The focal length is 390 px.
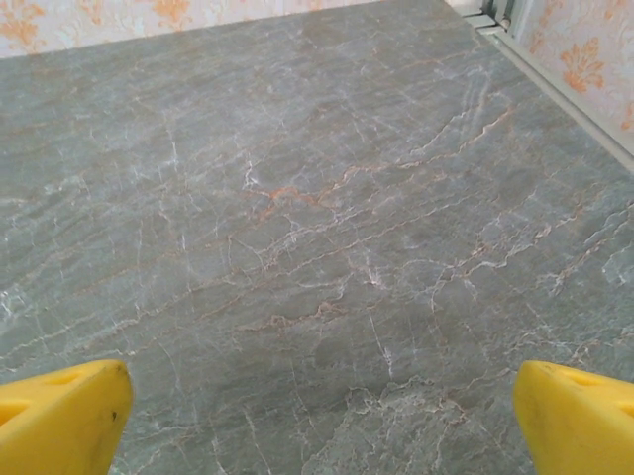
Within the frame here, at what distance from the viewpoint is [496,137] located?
0.254m

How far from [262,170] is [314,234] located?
6.4 cm

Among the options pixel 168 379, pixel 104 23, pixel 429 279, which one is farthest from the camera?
pixel 104 23

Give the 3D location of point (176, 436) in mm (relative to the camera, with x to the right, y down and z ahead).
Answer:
(-57, 80, 152)

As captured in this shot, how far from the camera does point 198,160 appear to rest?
259 mm

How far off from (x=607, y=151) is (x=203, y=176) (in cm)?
25.5

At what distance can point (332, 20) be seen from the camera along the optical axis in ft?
1.259

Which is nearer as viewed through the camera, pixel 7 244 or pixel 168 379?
pixel 168 379

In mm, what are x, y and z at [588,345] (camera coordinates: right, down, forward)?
(114, 48, 164)

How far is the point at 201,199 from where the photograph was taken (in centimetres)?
23.6

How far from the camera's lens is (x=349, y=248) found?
0.205m

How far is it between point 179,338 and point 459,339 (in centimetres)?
12.7

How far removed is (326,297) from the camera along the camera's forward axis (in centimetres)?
18.7

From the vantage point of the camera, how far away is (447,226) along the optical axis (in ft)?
0.690

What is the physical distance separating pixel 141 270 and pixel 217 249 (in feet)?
0.135

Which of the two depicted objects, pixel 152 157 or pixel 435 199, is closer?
pixel 435 199

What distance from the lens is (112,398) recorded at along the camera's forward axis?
0.284ft

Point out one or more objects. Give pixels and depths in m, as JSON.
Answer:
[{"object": "patterned wall", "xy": [584, 59], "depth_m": 0.341}]
